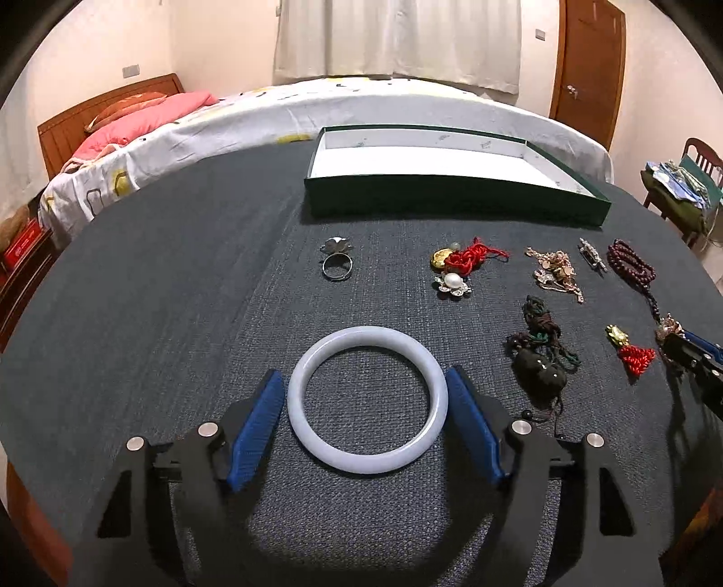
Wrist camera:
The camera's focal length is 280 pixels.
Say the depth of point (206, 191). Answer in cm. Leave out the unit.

29.6

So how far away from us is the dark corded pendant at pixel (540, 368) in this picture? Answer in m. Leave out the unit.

0.111

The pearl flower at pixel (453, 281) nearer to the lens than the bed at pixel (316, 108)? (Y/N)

Y

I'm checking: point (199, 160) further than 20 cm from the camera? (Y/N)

Y

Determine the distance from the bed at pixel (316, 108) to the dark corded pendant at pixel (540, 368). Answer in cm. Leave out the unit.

59.8

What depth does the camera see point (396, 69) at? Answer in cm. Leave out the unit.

132.5

